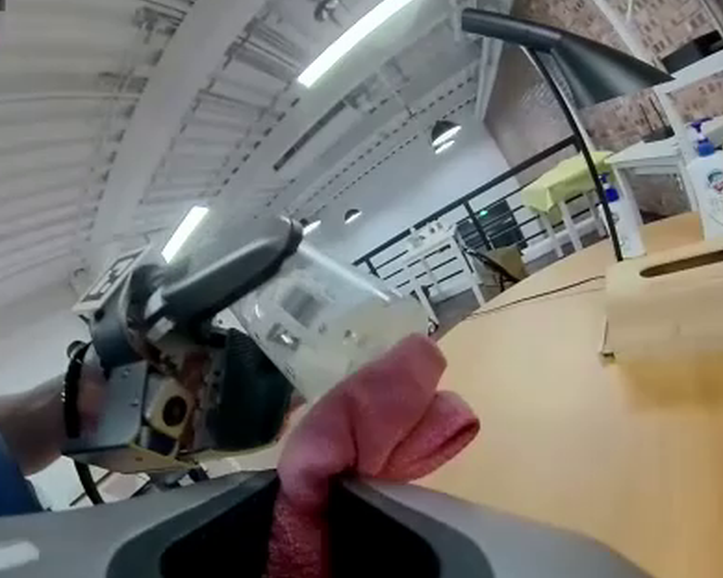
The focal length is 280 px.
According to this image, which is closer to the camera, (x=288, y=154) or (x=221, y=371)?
(x=221, y=371)

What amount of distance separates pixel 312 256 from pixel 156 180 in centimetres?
318.2

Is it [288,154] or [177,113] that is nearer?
[177,113]

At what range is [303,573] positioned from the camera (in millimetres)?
69

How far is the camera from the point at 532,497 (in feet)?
0.68

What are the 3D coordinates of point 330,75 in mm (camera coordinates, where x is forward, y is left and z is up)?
(2615, 232, 2215)

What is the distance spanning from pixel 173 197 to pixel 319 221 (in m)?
2.56

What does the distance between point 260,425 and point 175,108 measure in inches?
85.47

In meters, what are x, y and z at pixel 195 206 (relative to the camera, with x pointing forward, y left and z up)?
(2.459, 1.586, 0.865)

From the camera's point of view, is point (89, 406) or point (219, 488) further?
point (89, 406)

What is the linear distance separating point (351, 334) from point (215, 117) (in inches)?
116.27

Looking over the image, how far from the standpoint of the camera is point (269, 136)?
3055 mm

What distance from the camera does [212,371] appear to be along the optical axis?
15.8cm

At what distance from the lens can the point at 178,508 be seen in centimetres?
5.1

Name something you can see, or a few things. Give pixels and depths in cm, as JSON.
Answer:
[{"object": "cloth", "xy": [342, 465], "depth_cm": 8.8}, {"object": "bottle", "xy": [316, 315], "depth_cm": 12.1}]

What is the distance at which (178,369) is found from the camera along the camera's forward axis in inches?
5.43

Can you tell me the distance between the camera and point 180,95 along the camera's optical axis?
142.8cm

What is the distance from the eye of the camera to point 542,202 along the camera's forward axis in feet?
6.32
